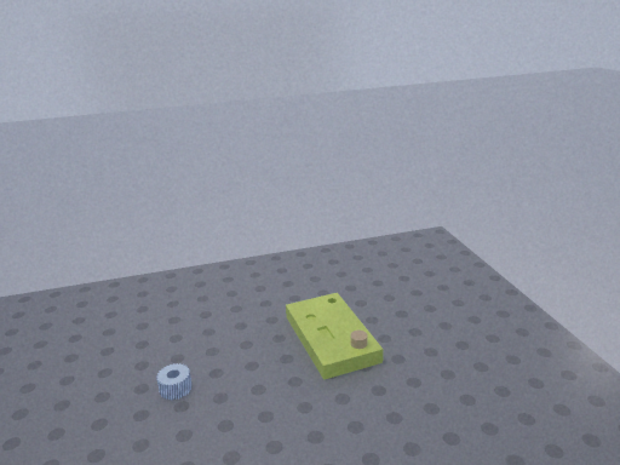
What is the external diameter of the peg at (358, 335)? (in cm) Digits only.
2.1

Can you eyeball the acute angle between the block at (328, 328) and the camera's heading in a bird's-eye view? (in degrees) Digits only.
20

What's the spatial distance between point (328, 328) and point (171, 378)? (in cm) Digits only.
20.1

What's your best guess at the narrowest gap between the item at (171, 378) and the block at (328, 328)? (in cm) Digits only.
14.6

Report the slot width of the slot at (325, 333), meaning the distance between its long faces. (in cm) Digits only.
1.4

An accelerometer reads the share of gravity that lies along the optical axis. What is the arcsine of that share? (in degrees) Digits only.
26

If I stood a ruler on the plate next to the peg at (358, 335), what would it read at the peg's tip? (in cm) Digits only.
1.3

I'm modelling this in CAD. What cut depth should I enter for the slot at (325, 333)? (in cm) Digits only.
0.5

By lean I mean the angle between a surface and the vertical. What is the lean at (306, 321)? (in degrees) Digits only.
85

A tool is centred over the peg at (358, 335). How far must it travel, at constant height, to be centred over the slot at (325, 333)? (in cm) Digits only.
4.7

